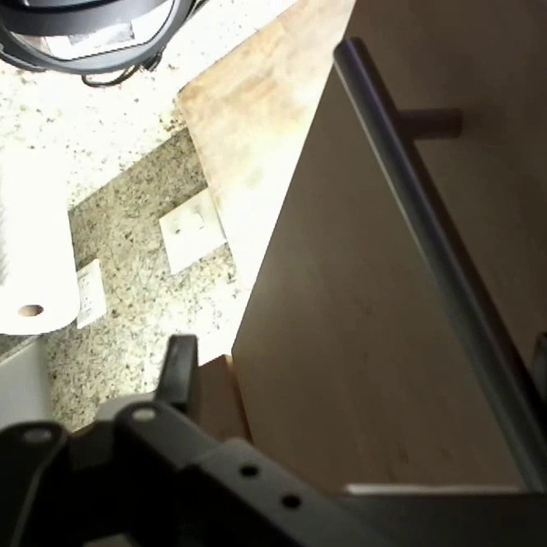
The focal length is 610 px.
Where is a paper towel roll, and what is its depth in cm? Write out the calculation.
Location: (21, 223)
Opposite edges: (12, 148), (32, 334)
Size in pixels = √((32 − 12)² + (334 − 148)²) = 187 px
Actual size ≈ 32.4 cm
Distance = focal length × actual size / size in pixels = 610 × 32.4 / 187 = 105.7 cm
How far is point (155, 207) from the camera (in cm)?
110.0
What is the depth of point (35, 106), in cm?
97.7
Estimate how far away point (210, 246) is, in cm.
99.2
